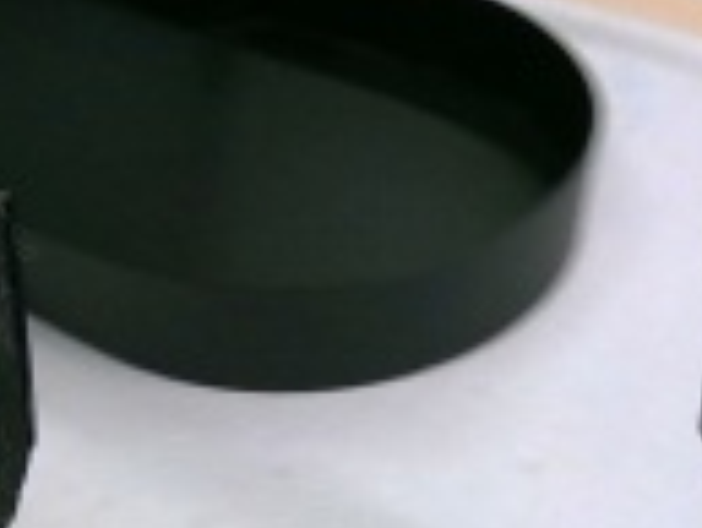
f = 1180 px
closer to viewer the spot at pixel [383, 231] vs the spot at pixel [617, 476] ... The spot at pixel [617, 476].
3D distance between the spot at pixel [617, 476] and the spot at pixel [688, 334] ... 5 centimeters.
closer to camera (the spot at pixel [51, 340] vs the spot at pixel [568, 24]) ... The spot at pixel [51, 340].
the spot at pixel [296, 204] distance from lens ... 31 centimeters.
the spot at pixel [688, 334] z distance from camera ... 27 centimeters.
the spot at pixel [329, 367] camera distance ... 25 centimeters.
